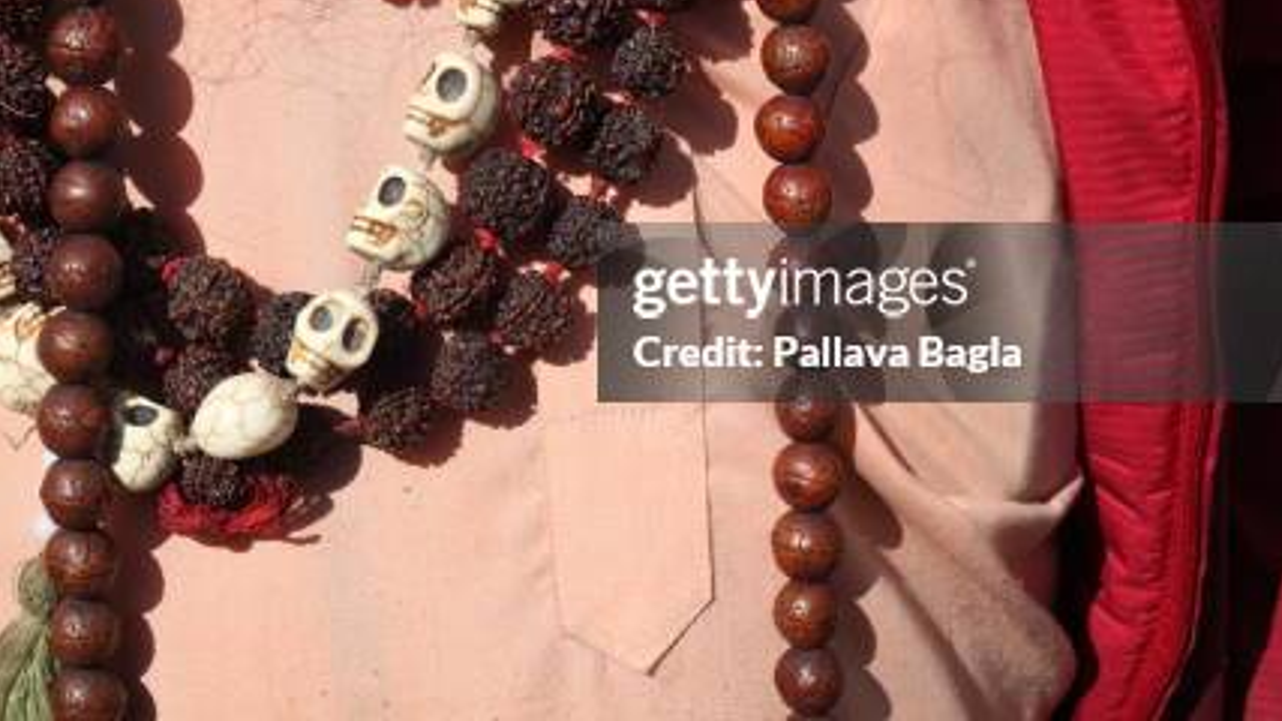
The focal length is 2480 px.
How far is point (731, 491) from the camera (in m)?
0.570
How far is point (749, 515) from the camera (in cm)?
56.9
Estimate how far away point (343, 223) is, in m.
0.579
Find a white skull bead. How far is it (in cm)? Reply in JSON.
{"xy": [16, 358], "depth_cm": 56.7}
